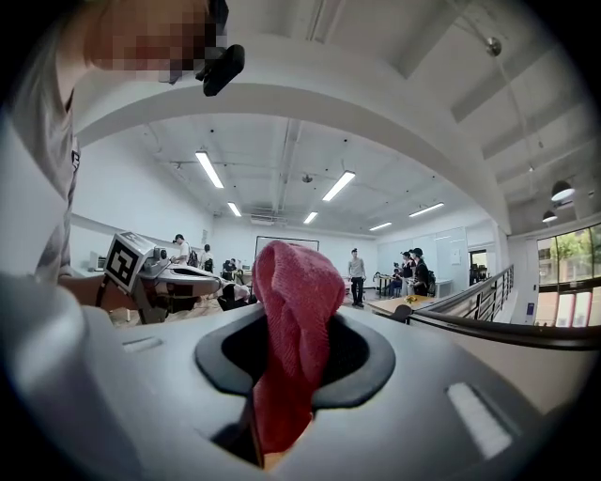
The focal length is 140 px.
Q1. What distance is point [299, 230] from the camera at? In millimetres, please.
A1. About 6075 mm from the camera.

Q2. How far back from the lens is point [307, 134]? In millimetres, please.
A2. Roughly 2432 mm.

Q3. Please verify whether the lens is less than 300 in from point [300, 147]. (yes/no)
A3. yes

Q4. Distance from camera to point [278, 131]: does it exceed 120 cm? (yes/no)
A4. yes

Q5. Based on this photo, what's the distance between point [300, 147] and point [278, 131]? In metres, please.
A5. 0.701 m or so.

